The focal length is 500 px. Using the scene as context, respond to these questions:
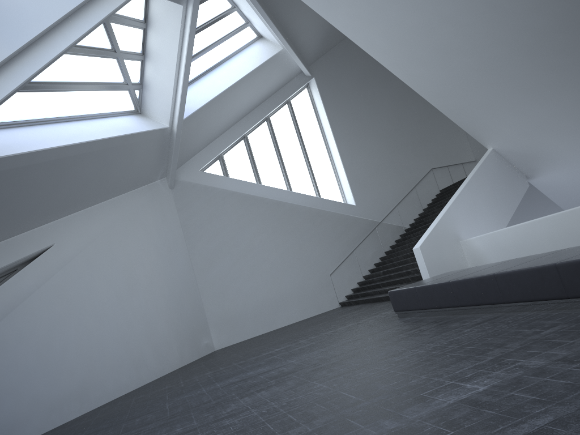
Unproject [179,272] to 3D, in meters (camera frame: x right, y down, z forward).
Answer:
(-3.47, 1.71, 15.73)

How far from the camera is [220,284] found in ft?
55.7

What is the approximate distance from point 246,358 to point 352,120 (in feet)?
44.9

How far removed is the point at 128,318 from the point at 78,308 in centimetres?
175

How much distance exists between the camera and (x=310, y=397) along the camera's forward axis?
5527mm

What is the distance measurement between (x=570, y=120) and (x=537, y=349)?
1052 centimetres

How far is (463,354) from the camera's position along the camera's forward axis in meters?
5.36

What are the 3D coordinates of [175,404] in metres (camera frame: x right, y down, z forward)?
(-1.79, 2.93, 7.89)

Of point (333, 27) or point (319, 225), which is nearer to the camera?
point (319, 225)

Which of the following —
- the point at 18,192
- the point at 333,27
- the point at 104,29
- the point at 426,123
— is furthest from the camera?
the point at 426,123

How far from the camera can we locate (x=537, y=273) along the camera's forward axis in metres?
6.27

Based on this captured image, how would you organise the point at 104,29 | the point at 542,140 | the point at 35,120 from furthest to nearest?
1. the point at 542,140
2. the point at 104,29
3. the point at 35,120

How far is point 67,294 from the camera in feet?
35.6

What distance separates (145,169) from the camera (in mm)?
15121

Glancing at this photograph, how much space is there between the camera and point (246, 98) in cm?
1861

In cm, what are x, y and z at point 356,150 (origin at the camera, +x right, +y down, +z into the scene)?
(288, -288, 2176)

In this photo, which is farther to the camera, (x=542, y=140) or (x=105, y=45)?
(x=542, y=140)

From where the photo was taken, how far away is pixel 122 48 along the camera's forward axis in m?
13.1

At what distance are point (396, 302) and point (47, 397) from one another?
6.94m

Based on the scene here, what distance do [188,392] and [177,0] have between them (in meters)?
9.23

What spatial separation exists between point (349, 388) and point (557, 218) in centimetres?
744

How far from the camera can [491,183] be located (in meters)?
16.1

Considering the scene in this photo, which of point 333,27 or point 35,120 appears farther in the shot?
point 333,27
